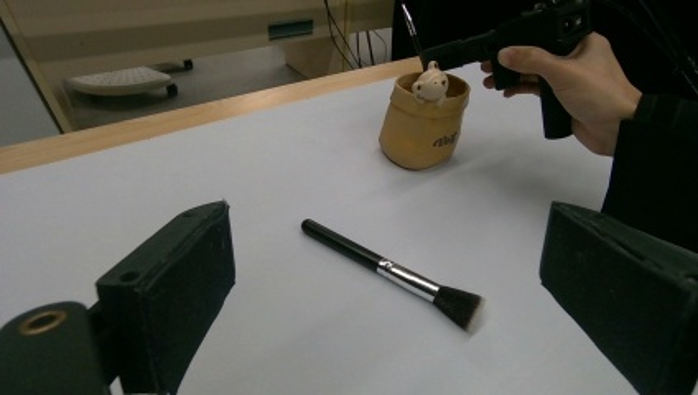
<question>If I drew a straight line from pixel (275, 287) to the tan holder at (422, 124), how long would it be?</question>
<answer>About 7.8 in</answer>
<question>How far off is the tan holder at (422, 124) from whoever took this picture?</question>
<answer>About 13.3 in</answer>
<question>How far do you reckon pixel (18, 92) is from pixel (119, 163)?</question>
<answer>About 43.9 in</answer>
